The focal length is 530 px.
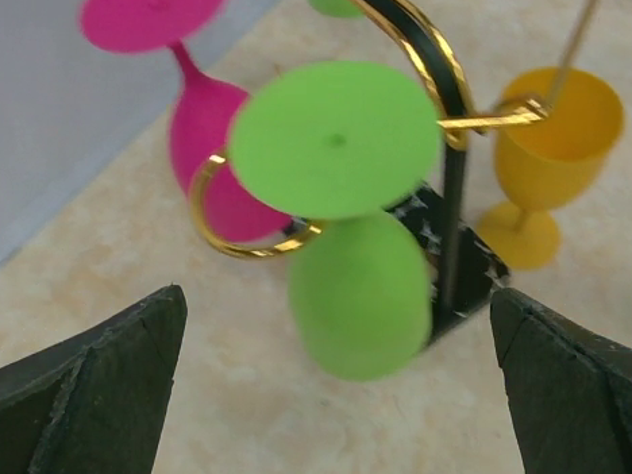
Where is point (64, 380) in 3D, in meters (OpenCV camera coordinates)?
(-0.041, 0.024, 0.088)

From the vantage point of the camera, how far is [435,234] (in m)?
0.474

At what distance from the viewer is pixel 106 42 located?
0.793ft

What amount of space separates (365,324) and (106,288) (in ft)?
1.185

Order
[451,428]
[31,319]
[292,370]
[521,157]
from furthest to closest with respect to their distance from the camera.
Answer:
1. [31,319]
2. [292,370]
3. [451,428]
4. [521,157]

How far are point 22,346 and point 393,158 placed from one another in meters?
0.466

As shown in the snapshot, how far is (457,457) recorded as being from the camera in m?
0.400

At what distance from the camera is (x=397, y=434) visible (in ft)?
1.362

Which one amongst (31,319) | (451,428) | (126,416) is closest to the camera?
(126,416)

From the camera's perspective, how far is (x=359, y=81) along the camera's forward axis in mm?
197

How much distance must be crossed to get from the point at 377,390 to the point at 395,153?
11.77 inches

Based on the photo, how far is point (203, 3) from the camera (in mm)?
247

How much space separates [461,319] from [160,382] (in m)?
0.346

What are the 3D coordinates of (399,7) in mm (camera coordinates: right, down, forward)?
(38, -105, 239)

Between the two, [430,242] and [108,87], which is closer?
[430,242]

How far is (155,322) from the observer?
129mm

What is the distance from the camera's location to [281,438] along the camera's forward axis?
1.403 ft

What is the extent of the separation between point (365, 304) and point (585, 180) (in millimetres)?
202

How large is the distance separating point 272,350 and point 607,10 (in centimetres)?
55.2

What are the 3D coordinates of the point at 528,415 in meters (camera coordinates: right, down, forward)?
(0.049, 0.041, 0.119)

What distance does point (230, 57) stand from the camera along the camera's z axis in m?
0.665

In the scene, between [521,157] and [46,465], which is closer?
[46,465]

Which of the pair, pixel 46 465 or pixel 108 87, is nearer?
pixel 46 465
